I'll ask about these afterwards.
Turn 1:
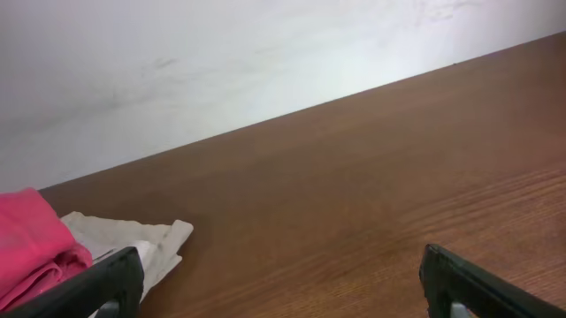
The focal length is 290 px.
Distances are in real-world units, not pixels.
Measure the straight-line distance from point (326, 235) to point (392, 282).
Roughly 8.4 centimeters

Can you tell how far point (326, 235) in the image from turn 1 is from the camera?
Roughly 32.3 centimeters

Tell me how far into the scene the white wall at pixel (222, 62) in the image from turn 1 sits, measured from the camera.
Roughly 55.4 centimeters

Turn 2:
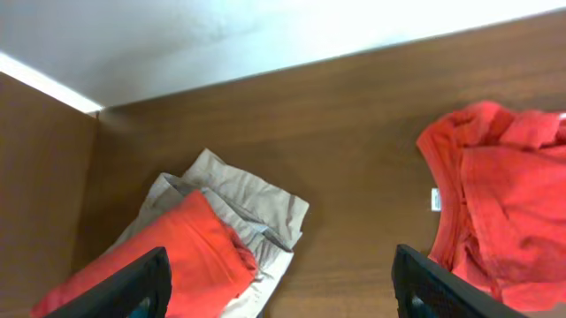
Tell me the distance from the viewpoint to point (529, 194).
Roughly 37.1 centimeters

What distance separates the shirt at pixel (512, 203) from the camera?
Roughly 37.4 centimeters

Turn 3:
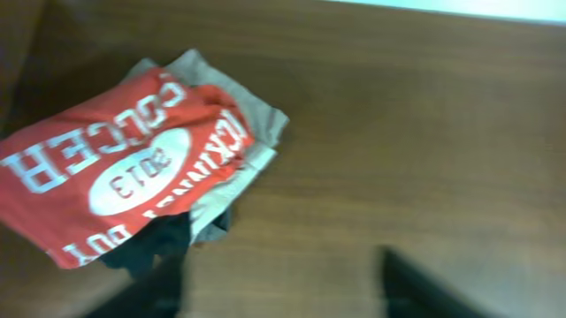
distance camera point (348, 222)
Roughly 50.5 centimeters

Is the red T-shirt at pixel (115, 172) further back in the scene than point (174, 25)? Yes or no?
No

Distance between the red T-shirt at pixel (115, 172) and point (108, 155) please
Roughly 2.4 centimeters

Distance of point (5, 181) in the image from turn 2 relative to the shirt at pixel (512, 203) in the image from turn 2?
Roughly 81.6 centimeters

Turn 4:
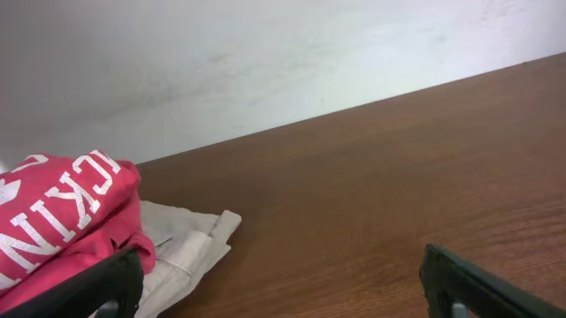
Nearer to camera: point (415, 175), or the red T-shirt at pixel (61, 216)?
The red T-shirt at pixel (61, 216)

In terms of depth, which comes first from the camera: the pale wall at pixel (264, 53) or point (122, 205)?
Point (122, 205)

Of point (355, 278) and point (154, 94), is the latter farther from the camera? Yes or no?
Yes

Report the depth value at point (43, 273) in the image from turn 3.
Roughly 46.4 centimeters

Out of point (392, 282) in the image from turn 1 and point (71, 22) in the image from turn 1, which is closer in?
Point (392, 282) in the image from turn 1

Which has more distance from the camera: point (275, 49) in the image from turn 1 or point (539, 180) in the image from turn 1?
Point (275, 49) in the image from turn 1

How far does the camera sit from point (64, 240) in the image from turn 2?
Roughly 59.0 centimeters

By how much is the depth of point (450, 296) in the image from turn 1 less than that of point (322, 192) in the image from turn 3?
43.6 centimeters

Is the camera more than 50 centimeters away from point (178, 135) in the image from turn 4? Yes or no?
Yes

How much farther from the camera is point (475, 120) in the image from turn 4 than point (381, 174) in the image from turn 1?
7.5 centimeters

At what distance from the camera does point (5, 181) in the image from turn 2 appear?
Roughly 51.4 centimeters

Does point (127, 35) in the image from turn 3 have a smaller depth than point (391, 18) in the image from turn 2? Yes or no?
No

